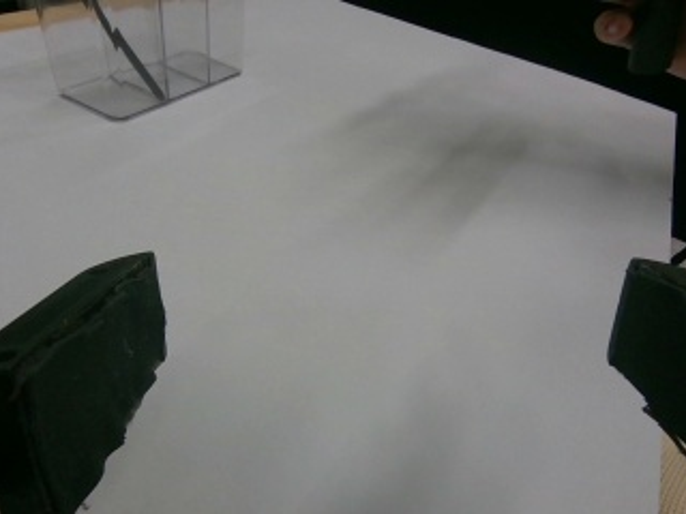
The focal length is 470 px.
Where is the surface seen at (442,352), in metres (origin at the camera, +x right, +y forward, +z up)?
(0.042, 0.197, -0.040)

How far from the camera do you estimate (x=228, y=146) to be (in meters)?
0.293

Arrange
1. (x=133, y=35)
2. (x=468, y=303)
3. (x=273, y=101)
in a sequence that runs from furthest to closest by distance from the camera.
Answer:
(x=273, y=101) > (x=133, y=35) > (x=468, y=303)

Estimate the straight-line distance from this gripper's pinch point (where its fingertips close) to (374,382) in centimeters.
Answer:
7.9

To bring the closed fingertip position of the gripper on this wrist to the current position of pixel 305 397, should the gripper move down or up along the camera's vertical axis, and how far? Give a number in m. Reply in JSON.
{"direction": "down", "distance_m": 0.044}

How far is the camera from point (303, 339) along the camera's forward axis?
0.191m

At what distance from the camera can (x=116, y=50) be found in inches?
11.01

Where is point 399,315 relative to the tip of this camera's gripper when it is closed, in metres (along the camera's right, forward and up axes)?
(0.016, 0.096, -0.019)

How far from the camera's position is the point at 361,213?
262 mm

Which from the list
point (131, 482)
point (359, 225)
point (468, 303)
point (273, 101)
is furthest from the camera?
point (273, 101)

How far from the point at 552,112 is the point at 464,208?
21.1 cm

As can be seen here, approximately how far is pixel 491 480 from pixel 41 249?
0.678 feet

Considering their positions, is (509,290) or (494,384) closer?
(494,384)

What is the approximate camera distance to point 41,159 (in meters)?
0.253

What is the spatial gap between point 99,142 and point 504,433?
265 millimetres

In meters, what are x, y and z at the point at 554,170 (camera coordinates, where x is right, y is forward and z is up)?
(0.154, 0.339, 0.063)

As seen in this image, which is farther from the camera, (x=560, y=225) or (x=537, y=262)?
(x=560, y=225)

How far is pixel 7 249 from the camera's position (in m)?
0.202

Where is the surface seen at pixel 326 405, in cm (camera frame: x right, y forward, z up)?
(-0.6, 17.1, -5.5)

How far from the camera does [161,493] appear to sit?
0.140 meters

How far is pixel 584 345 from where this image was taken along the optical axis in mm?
213

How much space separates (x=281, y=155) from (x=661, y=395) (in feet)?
0.830

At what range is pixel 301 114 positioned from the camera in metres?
0.341

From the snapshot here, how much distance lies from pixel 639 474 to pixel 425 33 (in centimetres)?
51.6

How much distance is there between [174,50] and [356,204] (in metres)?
0.166

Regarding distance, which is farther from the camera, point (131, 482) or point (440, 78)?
point (440, 78)

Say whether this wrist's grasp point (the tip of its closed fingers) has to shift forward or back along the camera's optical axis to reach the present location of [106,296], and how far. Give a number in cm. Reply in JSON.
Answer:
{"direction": "back", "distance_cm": 4.3}
